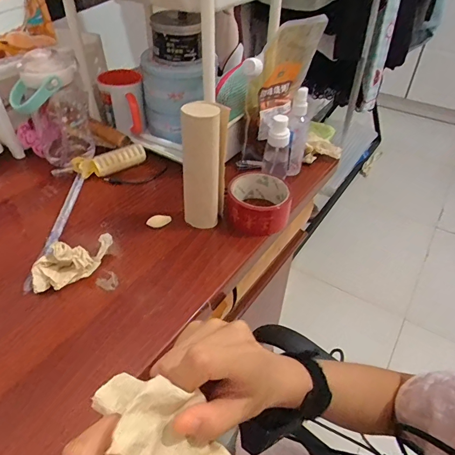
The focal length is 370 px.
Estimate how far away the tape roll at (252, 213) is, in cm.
52.2
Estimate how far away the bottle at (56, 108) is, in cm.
57.3
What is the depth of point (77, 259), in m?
0.419
